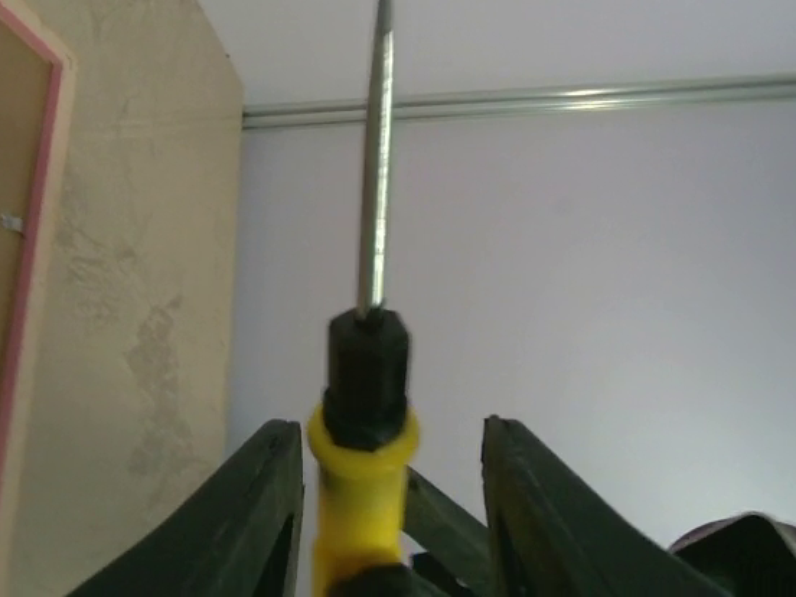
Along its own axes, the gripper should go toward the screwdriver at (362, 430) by 0 cm to the left and 1 cm up.
